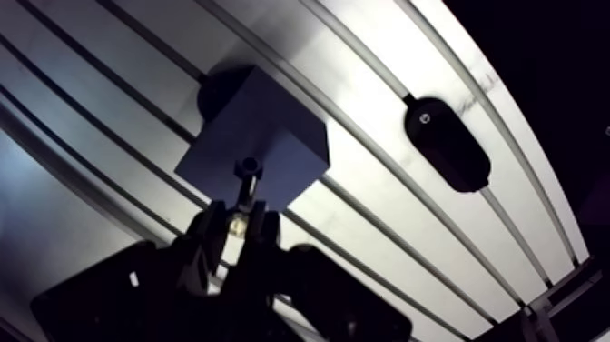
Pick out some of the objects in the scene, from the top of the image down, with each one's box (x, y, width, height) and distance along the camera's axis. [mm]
black round object: [197, 66, 56, 58]; 256 mm
dark blue box: [176, 66, 154, 145]; 202 mm
black oval object: [404, 96, 87, 97]; 262 mm

